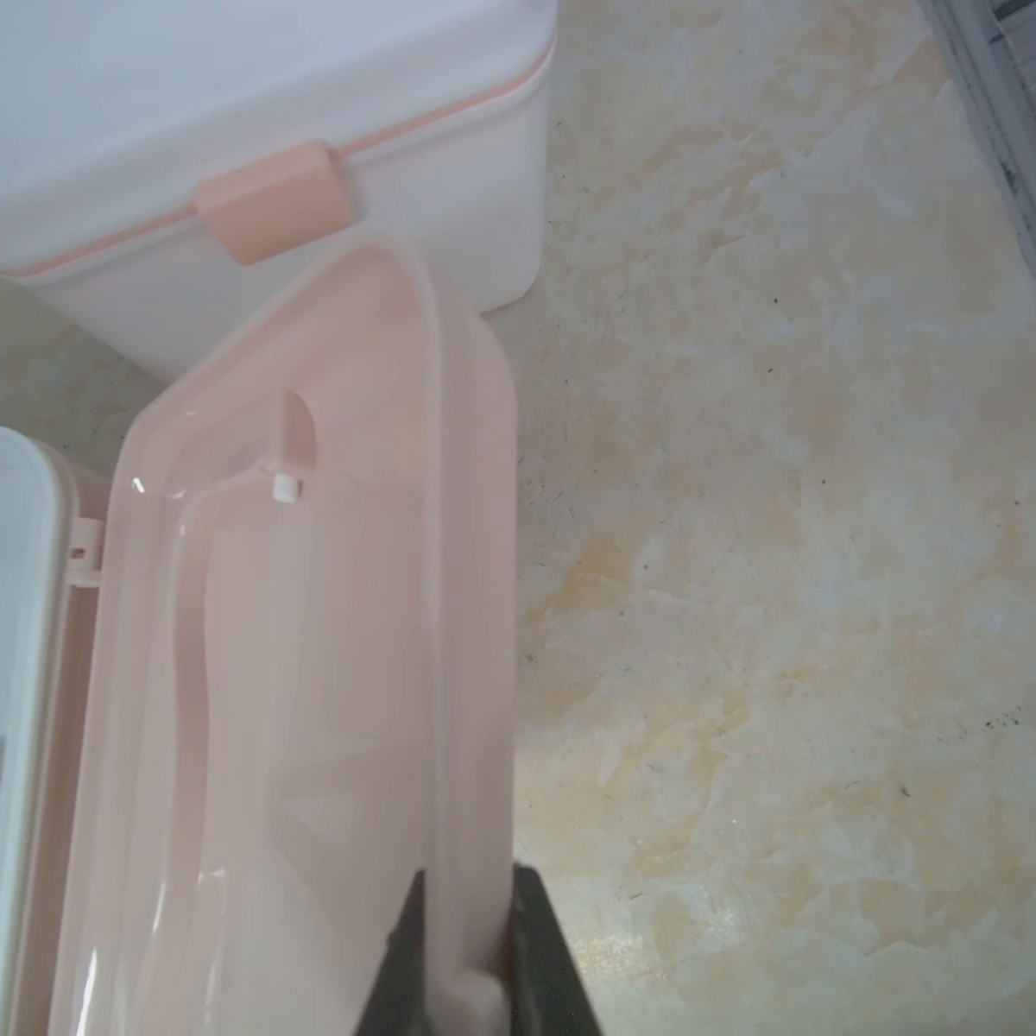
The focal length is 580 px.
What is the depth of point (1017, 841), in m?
0.258
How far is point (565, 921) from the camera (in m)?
0.269
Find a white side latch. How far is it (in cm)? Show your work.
Position in the image: (84, 527)
Endpoints: (81, 587), (87, 518)
Size in the image = √((87 − 81)² + (587 − 518)²) = 69 px
Real size ≈ 2.1 cm
Distance = focal length × real size ÷ size in the image = 580 × 2.1 ÷ 69 = 17.7 cm
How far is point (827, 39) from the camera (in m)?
0.320
